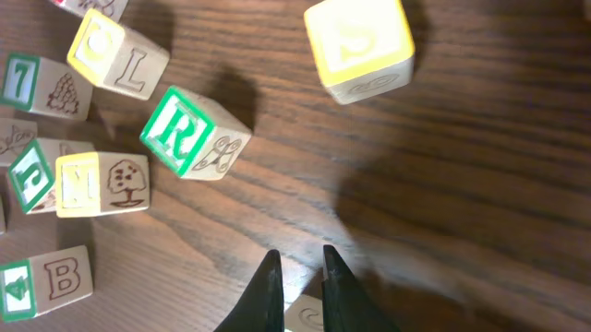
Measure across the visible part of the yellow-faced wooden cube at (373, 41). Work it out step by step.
Physical span ≈ 3.1 cm
Edge pixels: (315, 57), (410, 32)
Span in pixels = sqrt((410 - 315)^2 + (57 - 32)^2) = 98 px
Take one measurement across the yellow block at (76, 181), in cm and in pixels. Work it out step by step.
Physical span ≈ 3.0 cm
Edge pixels: (76, 154), (78, 216)
Span in pixels = sqrt((78 - 76)^2 + (216 - 154)^2) = 62 px
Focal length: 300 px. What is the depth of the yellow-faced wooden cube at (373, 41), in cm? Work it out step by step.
Distance from the camera = focal length * physical span / span in pixels = 300 * 3.1 / 98 = 9.5 cm
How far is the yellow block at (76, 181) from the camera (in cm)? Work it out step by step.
Distance from the camera = focal length * physical span / span in pixels = 300 * 3.0 / 62 = 14.5 cm
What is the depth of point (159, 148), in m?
0.127
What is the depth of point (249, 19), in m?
0.148
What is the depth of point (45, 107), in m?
0.165
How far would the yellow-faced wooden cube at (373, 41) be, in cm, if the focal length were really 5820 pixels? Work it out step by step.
Distance from the camera = focal length * physical span / span in pixels = 5820 * 3.1 / 98 = 184.1 cm
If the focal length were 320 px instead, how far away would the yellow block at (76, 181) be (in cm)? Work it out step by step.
Distance from the camera = focal length * physical span / span in pixels = 320 * 3.0 / 62 = 15.5 cm
